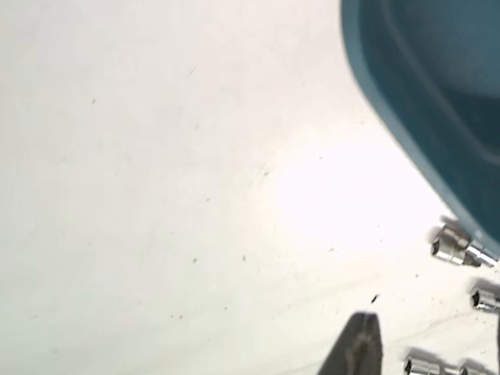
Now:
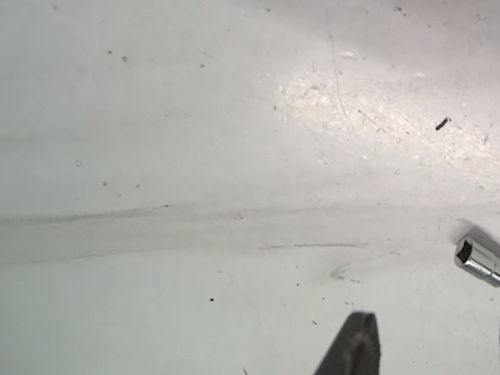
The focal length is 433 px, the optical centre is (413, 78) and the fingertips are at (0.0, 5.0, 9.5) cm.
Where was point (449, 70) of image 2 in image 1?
[371, 271]
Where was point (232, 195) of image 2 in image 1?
[257, 371]
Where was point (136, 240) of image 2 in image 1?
out of view
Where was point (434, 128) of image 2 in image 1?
[370, 302]
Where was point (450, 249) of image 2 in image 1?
[401, 365]
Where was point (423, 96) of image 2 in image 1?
[358, 287]
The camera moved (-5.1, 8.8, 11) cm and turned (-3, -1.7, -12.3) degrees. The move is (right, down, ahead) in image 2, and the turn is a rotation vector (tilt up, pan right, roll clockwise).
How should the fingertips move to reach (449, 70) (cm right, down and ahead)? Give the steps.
Same point in image 1: (371, 271)
Lens distortion: small, but non-square pixels can throw off triangulation
Depth by eye ~ 15.0 cm
Right of the camera = (x - centre x) * depth / focal length = (449 - 413) * 15.0 / 433 = 1.2 cm
Down from the camera = (y - centre y) * depth / focal length = (70 - 78) * 15.0 / 433 = -0.3 cm
Offset = (right, down, depth) - fingertips = (1.2, -0.3, 15.0) - (0.0, 5.0, 9.5) = (1.2, -5.3, 5.5) cm
Is that point where the fingertips would close? no
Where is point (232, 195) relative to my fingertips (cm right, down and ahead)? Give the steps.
Same point in image 1: (257, 371)
Lens distortion: small, but non-square pixels can throw off triangulation
Depth by eye ~ 16.4 cm
Right of the camera ~ -6.9 cm
Down from the camera ~ 4.2 cm
Offset = (right, down, depth) - fingertips = (-6.9, 4.2, 16.4) - (0.0, 5.0, 9.5) = (-6.9, -0.8, 6.9) cm
Is that point where the fingertips would close? no
